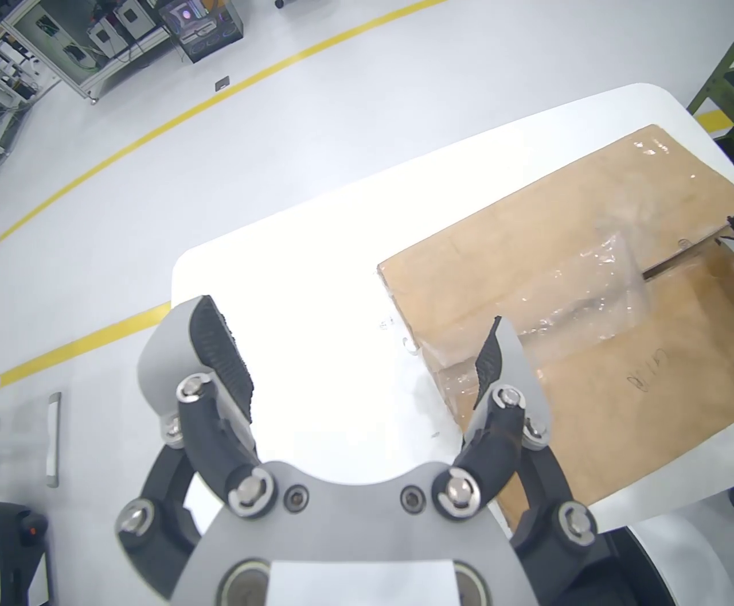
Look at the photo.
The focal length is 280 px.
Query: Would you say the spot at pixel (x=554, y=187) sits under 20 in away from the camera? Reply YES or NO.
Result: YES
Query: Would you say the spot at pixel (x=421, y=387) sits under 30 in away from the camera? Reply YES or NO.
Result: YES
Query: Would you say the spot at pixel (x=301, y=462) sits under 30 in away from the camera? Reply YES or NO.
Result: YES
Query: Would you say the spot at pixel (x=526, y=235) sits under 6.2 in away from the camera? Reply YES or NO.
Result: NO
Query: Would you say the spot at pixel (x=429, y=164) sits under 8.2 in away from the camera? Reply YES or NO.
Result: NO
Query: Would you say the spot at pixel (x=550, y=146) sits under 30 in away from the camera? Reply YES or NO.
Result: YES
